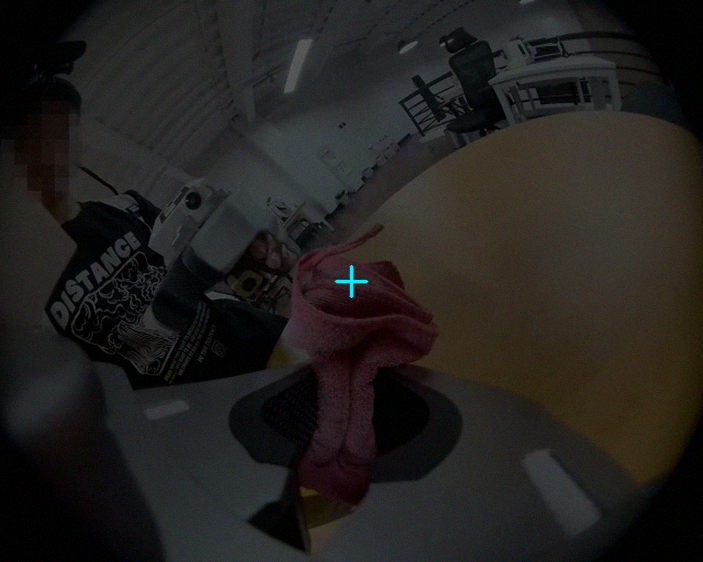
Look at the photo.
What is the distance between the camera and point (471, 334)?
0.3 ft

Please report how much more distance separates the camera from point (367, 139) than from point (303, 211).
2.2 ft

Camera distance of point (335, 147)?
10.5 ft

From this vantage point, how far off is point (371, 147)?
11.5 ft

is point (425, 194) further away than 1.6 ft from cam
no

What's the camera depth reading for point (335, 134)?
10.2 ft

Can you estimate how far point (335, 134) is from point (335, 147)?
1.1 ft

